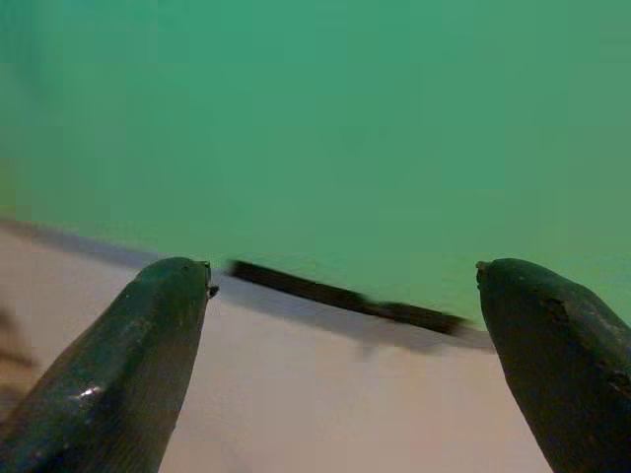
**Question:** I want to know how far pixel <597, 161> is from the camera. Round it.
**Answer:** 0.18m

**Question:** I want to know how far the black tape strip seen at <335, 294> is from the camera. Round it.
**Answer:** 0.27m

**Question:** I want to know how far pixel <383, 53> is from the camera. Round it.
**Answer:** 0.18m

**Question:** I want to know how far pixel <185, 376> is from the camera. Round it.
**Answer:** 0.09m

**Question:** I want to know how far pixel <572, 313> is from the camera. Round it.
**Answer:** 0.07m

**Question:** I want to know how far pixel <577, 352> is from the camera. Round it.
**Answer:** 0.06m

